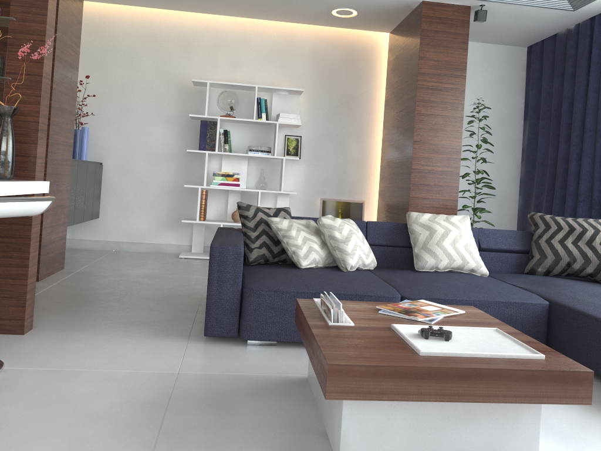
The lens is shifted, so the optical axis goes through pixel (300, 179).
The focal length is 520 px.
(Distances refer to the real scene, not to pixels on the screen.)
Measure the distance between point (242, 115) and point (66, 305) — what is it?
297 cm

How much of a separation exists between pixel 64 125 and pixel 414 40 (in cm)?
312

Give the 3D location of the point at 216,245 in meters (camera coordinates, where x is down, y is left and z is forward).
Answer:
(0.34, 0.43, 2.63)

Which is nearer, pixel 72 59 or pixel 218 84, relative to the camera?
pixel 72 59

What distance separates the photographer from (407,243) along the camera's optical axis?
3616 millimetres

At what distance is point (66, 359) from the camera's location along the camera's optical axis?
2.26 meters

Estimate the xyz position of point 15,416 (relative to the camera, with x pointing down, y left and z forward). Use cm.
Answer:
(79, 94, 172)

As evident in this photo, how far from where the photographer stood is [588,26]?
15.9 feet

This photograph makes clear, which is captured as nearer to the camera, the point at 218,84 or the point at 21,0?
the point at 21,0

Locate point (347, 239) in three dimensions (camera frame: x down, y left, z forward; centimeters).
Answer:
(38, -29, 324)

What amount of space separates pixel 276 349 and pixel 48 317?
130 centimetres

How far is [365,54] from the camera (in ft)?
19.0

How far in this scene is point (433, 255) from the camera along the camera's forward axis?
3352 mm

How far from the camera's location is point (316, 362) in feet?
5.35

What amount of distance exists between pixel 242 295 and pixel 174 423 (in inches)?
45.6

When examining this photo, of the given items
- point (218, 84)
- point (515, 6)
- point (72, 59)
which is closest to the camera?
point (72, 59)

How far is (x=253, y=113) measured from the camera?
541 centimetres

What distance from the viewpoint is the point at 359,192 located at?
577 cm

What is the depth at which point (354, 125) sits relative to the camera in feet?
18.9

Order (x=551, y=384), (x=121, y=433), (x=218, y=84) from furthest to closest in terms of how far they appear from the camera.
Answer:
1. (x=218, y=84)
2. (x=121, y=433)
3. (x=551, y=384)

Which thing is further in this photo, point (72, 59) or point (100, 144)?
point (100, 144)

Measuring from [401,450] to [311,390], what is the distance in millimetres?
605

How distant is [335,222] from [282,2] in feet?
8.52
